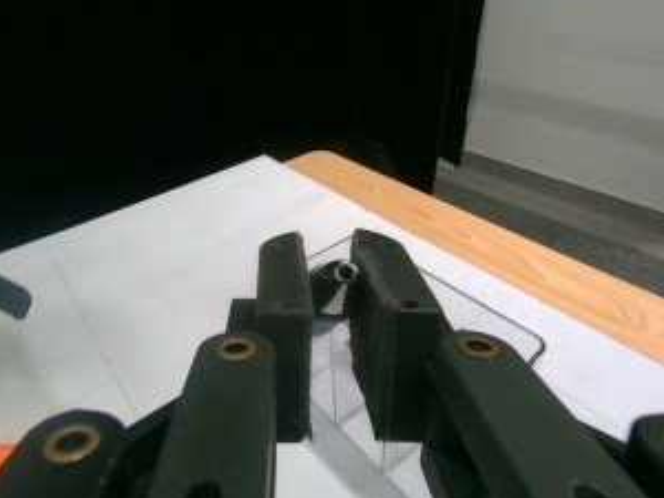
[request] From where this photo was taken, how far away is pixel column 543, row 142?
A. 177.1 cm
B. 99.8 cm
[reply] A. 177.1 cm
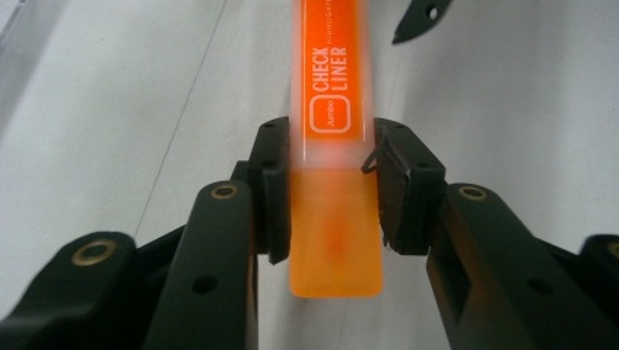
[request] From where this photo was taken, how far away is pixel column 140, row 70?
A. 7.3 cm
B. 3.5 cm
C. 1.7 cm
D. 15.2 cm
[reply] D. 15.2 cm
